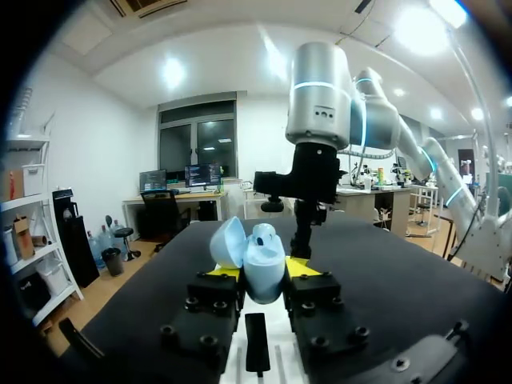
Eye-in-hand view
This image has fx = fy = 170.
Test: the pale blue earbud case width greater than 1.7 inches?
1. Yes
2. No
2
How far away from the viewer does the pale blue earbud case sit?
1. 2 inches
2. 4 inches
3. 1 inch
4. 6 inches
2
